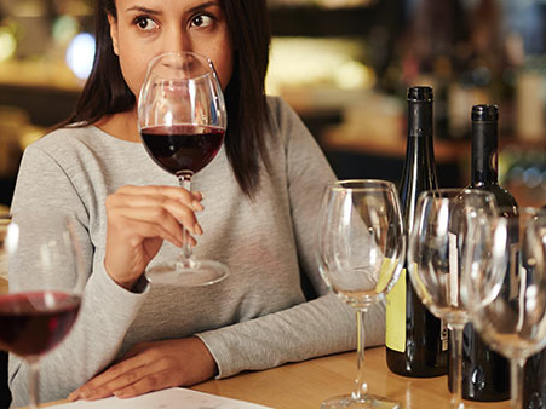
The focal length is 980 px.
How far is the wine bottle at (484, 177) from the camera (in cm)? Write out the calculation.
Endpoints: (495, 105), (485, 401)
Physical span: about 35.8 cm
Apparent span = sqrt((495 - 485)^2 + (401 - 105)^2) = 296 px
Distance from the camera = focal length * physical span / apparent span = 980 * 35.8 / 296 = 118.5 cm
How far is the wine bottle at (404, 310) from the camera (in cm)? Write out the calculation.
Endpoints: (417, 84), (415, 377)
Physical span: about 38.6 cm
Apparent span = sqrt((417 - 415)^2 + (377 - 84)^2) = 293 px
Distance from the camera = focal length * physical span / apparent span = 980 * 38.6 / 293 = 129.1 cm
